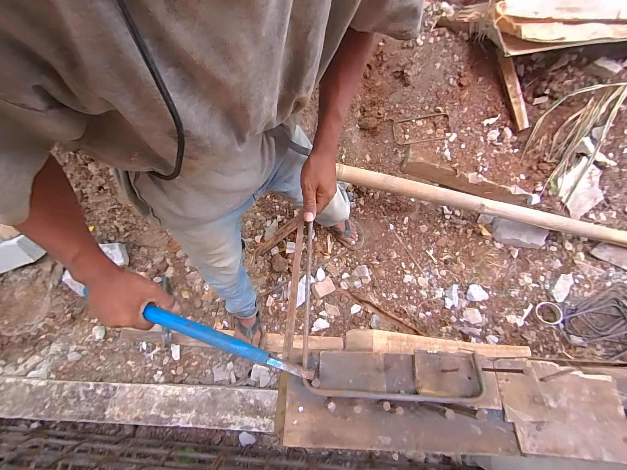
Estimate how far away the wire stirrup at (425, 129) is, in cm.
118.6
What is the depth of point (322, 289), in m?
1.127
